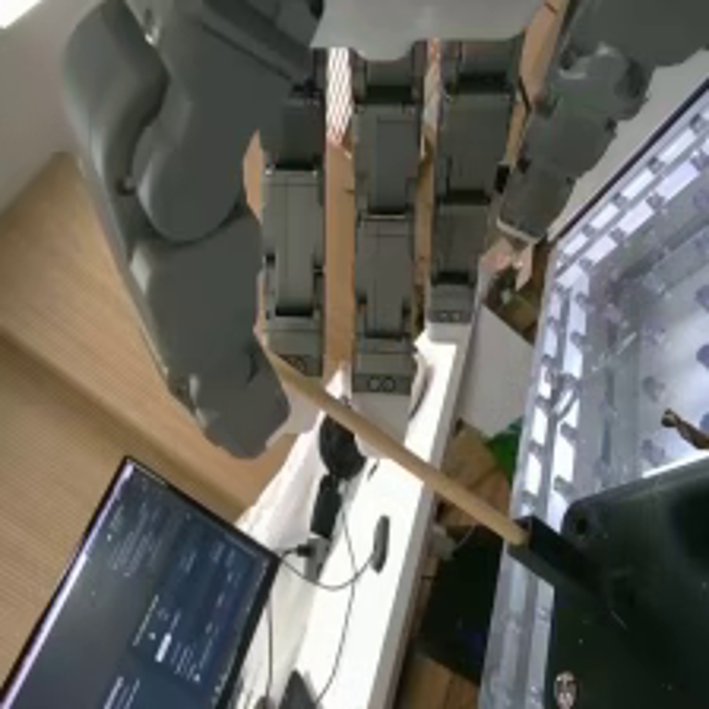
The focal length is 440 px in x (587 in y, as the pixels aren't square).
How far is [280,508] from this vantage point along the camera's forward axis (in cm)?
88.3

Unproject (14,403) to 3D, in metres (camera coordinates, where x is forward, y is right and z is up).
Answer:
(2.276, -1.824, -0.203)

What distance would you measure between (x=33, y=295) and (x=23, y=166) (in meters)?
0.53

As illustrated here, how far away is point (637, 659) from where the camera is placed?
0.14 metres

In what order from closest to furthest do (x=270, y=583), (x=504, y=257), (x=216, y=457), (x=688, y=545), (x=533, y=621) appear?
(x=688, y=545), (x=533, y=621), (x=270, y=583), (x=504, y=257), (x=216, y=457)

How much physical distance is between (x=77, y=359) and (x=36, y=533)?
68.4 cm

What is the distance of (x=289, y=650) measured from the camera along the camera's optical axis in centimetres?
80.3

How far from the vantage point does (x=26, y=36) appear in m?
1.97

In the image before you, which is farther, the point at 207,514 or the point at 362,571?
the point at 207,514

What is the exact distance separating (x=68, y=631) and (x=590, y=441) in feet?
2.73

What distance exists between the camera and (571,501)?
216 mm

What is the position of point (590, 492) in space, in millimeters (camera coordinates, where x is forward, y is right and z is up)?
(206, 111, -50)

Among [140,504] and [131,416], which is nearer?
[140,504]

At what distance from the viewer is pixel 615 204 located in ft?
0.92

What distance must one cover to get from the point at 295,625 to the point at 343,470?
0.24m

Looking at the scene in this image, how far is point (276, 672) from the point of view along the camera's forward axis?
0.81m

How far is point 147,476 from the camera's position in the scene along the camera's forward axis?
79.5 centimetres

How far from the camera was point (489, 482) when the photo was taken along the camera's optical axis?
180.5cm

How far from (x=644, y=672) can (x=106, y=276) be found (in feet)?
9.07

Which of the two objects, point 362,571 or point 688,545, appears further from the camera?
point 362,571

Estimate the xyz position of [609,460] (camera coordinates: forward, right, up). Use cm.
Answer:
(20.3, 11.8, -3.8)

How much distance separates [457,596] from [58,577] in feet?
7.17

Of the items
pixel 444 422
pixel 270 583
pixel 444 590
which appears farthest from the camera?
pixel 444 590
